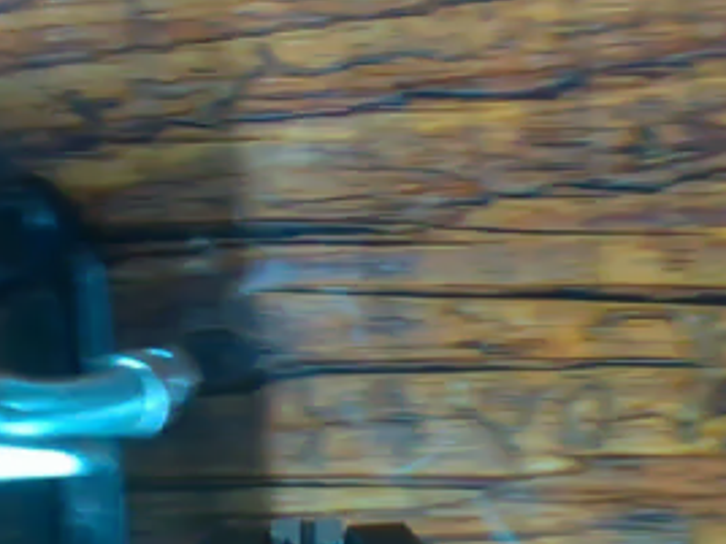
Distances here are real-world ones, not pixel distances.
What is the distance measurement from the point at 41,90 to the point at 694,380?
26.5cm

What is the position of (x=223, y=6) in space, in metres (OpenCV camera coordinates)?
(-0.051, -0.097, 0.439)

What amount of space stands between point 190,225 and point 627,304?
165 millimetres

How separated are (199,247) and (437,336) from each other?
95 mm

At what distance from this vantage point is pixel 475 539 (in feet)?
1.55

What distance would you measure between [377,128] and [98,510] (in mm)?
173

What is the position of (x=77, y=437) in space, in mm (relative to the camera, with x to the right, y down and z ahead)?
(-73, 42, 314)

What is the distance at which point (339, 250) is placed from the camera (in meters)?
0.46

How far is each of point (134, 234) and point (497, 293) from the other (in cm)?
13.7

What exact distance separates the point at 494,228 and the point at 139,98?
139mm

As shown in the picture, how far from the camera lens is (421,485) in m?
0.47

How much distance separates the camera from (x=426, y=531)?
1.549 feet

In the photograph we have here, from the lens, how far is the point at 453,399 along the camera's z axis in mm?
465

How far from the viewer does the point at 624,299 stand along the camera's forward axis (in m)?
0.46

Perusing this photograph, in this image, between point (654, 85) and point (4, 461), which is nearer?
point (4, 461)

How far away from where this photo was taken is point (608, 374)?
46.3cm

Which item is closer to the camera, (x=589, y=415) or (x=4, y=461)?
(x=4, y=461)

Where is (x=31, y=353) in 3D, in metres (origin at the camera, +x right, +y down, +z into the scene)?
(-0.110, 0.027, 0.404)

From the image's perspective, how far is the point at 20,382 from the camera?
0.32 m

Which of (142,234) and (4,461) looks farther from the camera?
(142,234)

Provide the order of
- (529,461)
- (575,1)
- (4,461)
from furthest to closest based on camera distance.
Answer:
(529,461)
(575,1)
(4,461)

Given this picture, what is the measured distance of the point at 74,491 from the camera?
1.456ft

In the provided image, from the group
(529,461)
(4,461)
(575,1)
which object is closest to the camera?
(4,461)
